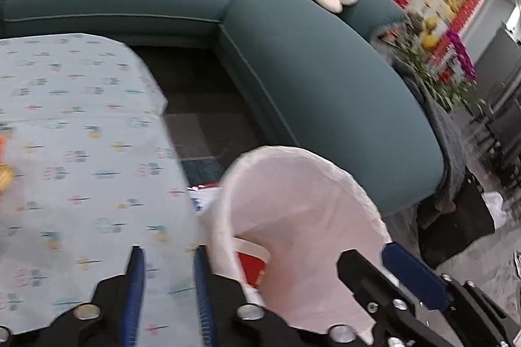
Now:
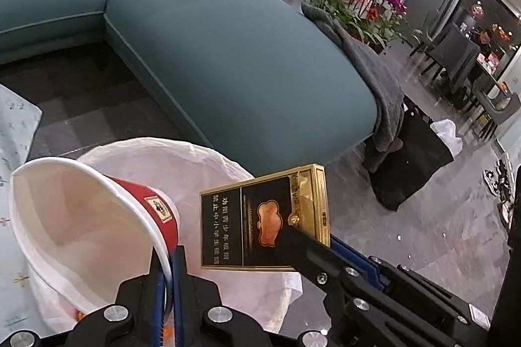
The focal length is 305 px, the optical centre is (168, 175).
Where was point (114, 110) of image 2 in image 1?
[210, 118]
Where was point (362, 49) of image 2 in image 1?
[439, 110]
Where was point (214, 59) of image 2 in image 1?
[327, 93]
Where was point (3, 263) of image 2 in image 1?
[174, 232]
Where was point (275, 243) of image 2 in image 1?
moved
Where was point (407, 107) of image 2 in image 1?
[466, 174]
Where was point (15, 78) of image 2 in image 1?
hidden
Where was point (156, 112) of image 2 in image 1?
[245, 128]
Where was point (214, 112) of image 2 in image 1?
[322, 141]
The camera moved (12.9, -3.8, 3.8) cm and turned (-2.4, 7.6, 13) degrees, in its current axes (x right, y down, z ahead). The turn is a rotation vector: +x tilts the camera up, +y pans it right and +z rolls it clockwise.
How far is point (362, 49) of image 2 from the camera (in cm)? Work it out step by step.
In image 1: (439, 110)
Lens distortion: too large to triangulate
Estimated depth ≈ 78.1 cm
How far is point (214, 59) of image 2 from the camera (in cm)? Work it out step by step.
In image 1: (327, 93)
Lens distortion: too large to triangulate
Estimated depth ≈ 60.3 cm
